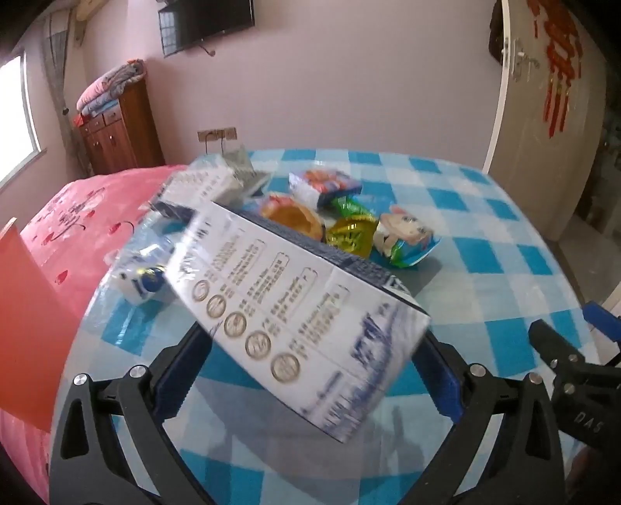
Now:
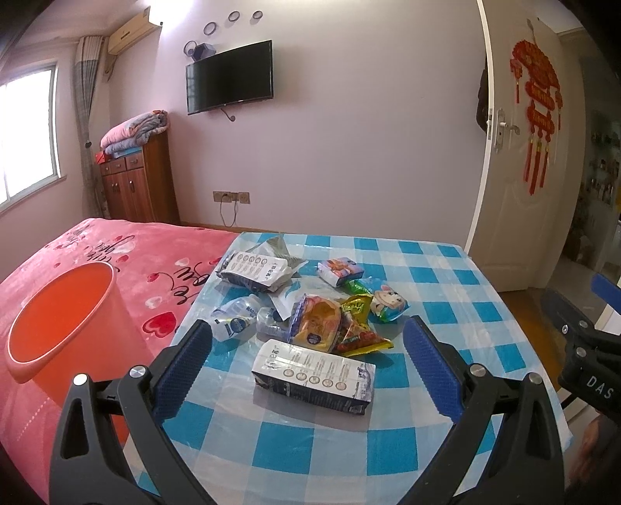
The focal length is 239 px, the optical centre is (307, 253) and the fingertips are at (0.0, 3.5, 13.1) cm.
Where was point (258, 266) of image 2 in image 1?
[196, 185]
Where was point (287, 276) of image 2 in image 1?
[232, 192]
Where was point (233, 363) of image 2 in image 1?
[148, 339]
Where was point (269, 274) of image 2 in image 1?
[207, 193]
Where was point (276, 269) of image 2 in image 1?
[217, 183]
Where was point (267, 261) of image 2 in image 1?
[208, 176]
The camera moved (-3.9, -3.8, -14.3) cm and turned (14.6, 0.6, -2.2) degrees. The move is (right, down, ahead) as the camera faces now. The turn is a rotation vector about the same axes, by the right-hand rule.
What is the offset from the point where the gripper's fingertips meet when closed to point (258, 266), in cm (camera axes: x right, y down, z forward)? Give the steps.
In image 1: (196, 185)
Lens distortion: too large to triangulate
Depth ≈ 38.0 cm
Right of the camera = (x - centre x) * depth / focal length = (258 - 307) * 38.0 / 239 = -7.8 cm
Down from the camera = (y - centre y) * depth / focal length = (266 - 253) * 38.0 / 239 = 2.1 cm
From the fingertips = (right, down, depth) - fingertips = (-7.8, 2.1, 38.0) - (0.0, 3.5, 13.1) = (-7.8, -1.4, 24.9) cm
Would the fingertips close on that exact spot? no
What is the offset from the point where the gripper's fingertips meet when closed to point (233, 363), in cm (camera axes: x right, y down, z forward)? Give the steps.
In image 1: (148, 339)
Lens distortion: too large to triangulate
Depth ≈ 27.3 cm
Right of the camera ≈ -9.5 cm
Down from the camera ≈ 14.0 cm
From the fingertips = (right, down, depth) - fingertips = (-9.5, 14.0, 27.3) - (0.0, 3.5, 13.1) = (-9.5, 10.5, 14.2) cm
Would the fingertips close on that exact spot? no
